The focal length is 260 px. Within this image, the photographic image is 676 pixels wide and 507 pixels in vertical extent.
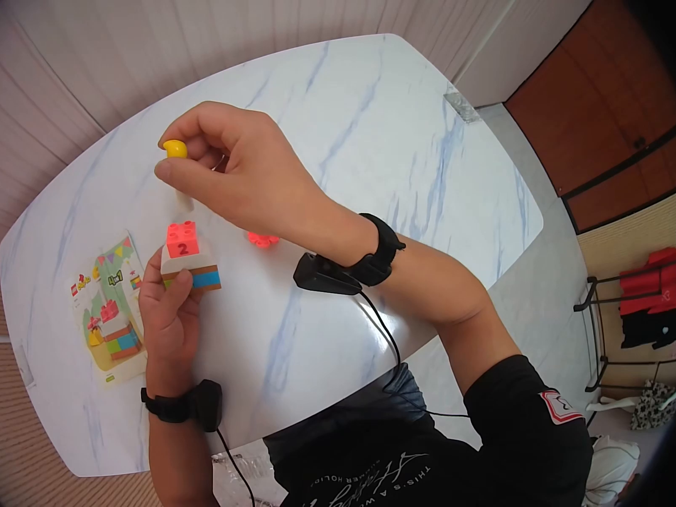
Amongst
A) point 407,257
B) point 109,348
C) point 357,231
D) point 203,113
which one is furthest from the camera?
point 109,348

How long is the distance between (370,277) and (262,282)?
162mm

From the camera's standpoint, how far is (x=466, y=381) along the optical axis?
0.724 ft

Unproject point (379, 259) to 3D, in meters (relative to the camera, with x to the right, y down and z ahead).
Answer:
(0.034, 0.005, 0.210)

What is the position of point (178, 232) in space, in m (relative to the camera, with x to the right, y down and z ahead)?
(-0.155, -0.020, 0.220)

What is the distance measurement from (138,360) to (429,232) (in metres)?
0.468

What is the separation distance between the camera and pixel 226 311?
0.307 metres

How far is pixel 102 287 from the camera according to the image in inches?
10.49

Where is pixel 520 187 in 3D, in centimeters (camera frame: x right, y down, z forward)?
(39.2, -13.5, 43.9)

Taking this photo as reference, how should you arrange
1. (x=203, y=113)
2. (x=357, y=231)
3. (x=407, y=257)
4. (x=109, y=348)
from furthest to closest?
(x=109, y=348) > (x=407, y=257) > (x=357, y=231) > (x=203, y=113)

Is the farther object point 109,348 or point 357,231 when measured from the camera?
point 109,348

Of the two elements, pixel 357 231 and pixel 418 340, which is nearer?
pixel 357 231

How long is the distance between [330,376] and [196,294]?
0.664 ft

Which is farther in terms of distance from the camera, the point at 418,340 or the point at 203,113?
the point at 418,340

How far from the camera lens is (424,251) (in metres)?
0.245

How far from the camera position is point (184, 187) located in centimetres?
14.6

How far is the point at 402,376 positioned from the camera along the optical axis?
45.0 centimetres

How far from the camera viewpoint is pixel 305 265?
0.810 ft

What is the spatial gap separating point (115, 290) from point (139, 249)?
0.075 m

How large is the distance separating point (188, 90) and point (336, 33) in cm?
38.6

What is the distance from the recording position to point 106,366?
0.248 m

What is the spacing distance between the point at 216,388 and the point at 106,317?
0.684 ft

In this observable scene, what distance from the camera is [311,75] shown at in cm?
40.2
